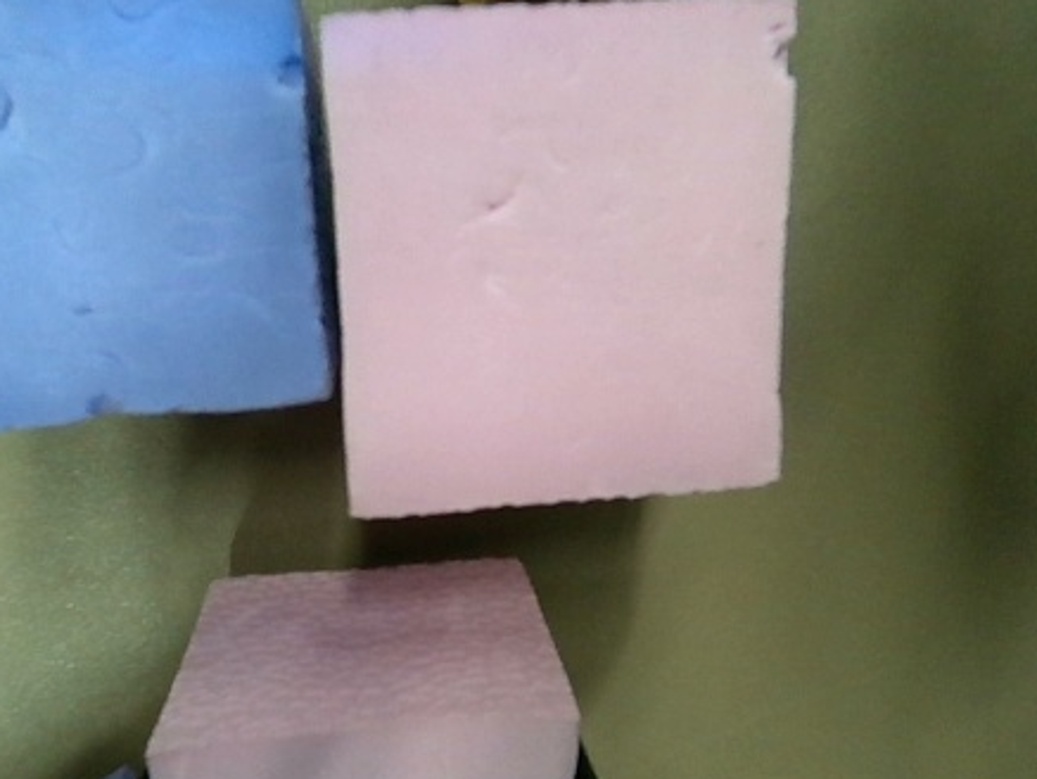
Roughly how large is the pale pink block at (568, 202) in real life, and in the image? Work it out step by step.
True size ≈ 6.2 cm
Edge pixels: (556, 6), (586, 497)
Size in pixels = √((586 - 556)² + (497 - 6)²) = 492 px
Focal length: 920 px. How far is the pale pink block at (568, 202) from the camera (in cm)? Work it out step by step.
Distance from the camera = focal length × true size / size in pixels = 920 × 6.2 / 492 = 11.6 cm
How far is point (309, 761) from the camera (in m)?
0.12
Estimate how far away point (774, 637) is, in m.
0.20
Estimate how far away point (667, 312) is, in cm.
11.9
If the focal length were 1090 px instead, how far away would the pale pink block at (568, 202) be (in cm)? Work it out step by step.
Distance from the camera = focal length × true size / size in pixels = 1090 × 6.2 / 492 = 13.7 cm
